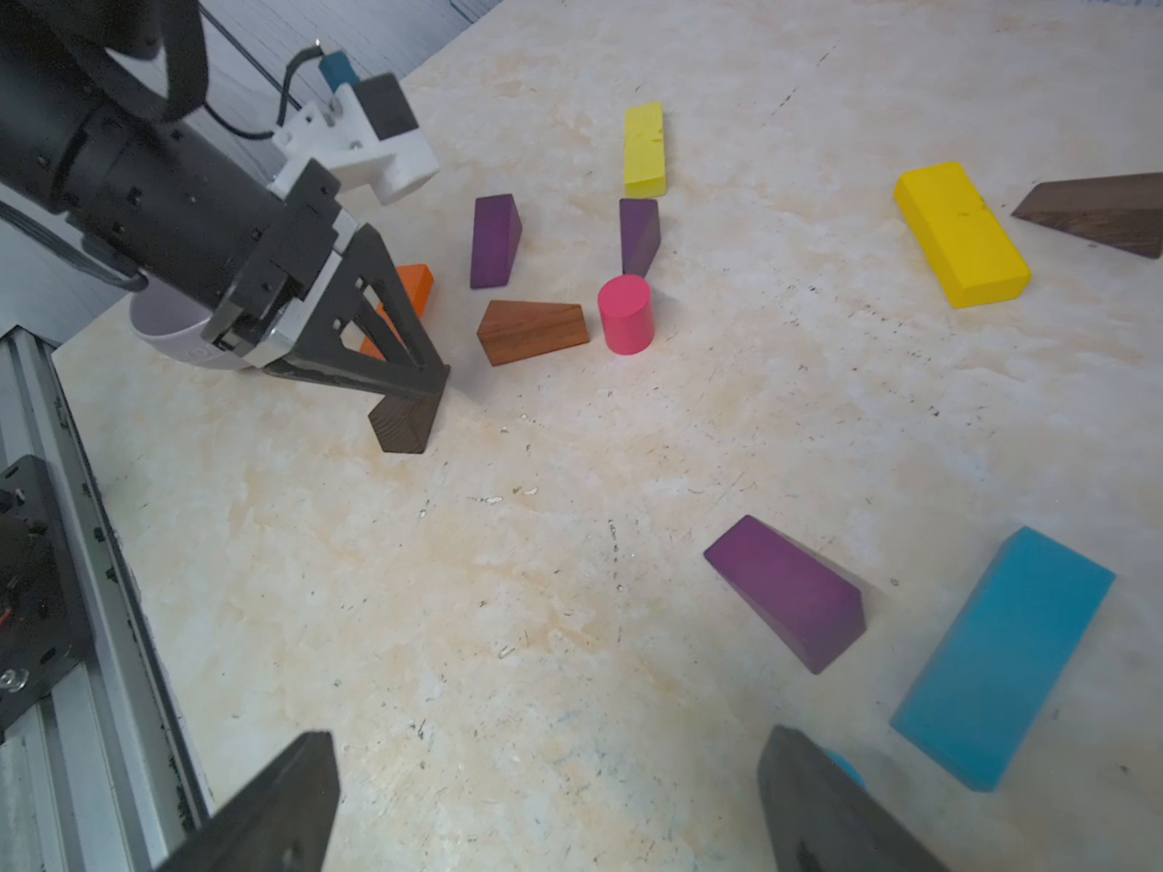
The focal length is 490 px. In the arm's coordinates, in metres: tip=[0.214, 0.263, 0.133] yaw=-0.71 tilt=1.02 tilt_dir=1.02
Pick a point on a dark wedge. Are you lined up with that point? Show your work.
Dark wedge: at (400, 426)
Going straight down, the gripper lands at: (631, 759)
Gap right in the image ≈ -0.120 m
Gap up in the image ≈ 0.157 m
Image right, in the arm's axes = (cos(yaw), sin(yaw)) = (cos(-0.71), sin(-0.71)) = (0.758, -0.652)
Image up, in the arm's axes = (-sin(yaw), cos(yaw)) = (0.652, 0.758)
Move = gap right * image right + gap up * image up = -0.120 * (0.758, -0.652) + 0.157 * (0.652, 0.758) = (0.011, 0.197) m
New position = tip + move = (0.214, 0.263) + (0.011, 0.197) = (0.225, 0.460) m
Length of the move = sqrt(0.011^2 + 0.197^2) = 0.197 m
Lined up (within 0.02 m)? 0.197 >= 0.02, so no
